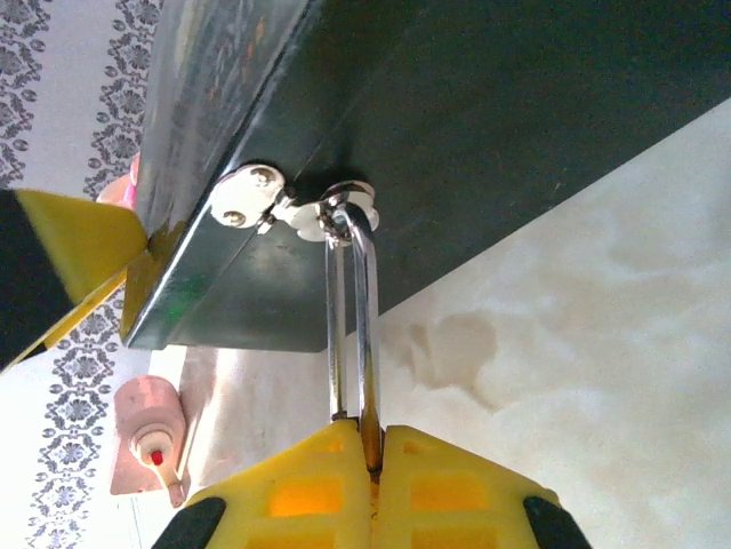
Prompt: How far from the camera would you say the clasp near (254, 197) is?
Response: 9.4cm

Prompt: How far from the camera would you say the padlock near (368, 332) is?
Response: 8.6cm

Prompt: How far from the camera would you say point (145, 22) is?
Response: 58.6cm

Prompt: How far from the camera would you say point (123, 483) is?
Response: 37.1cm

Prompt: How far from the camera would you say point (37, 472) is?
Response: 57.8cm

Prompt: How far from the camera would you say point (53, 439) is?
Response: 58.3cm

